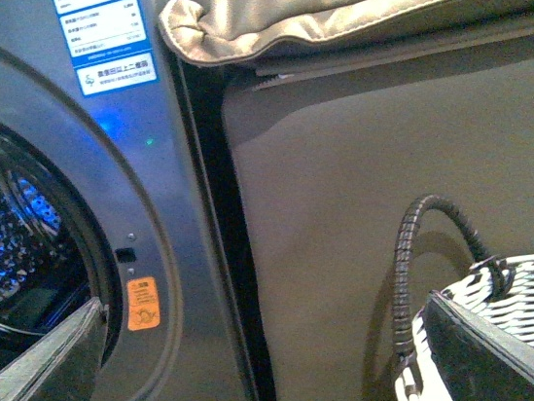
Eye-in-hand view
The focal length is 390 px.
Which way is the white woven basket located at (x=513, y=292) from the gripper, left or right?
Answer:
Right.
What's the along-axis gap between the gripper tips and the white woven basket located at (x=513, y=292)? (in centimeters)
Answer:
17.3 centimeters.
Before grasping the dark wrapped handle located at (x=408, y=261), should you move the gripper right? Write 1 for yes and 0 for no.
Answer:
1
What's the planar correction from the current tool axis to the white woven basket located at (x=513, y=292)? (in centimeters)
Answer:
Right 23.5 centimeters, down 14.7 centimeters.
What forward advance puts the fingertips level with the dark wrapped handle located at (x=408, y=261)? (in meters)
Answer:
0.122 meters.
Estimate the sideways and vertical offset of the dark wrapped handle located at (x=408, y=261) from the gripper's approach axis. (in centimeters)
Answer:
Right 10.9 centimeters, down 7.7 centimeters.
